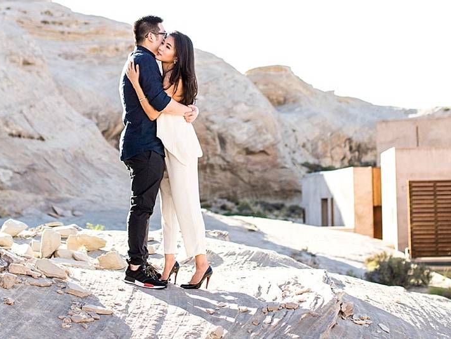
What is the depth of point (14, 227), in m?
6.938
